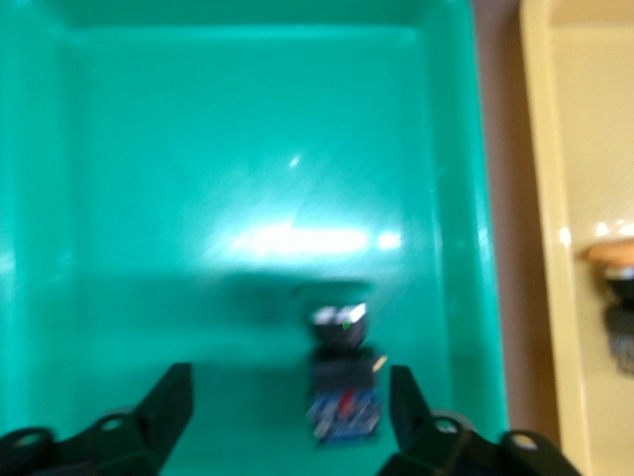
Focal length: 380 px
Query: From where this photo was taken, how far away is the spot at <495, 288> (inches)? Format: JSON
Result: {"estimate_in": 8.1}
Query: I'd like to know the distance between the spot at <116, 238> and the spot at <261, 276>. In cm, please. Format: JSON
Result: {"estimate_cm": 8.3}
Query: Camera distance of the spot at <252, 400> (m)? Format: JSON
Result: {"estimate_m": 0.213}
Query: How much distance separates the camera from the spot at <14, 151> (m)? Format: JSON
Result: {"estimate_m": 0.189}
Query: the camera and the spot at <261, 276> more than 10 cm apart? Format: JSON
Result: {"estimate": true}
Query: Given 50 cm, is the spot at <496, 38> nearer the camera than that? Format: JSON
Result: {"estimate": true}
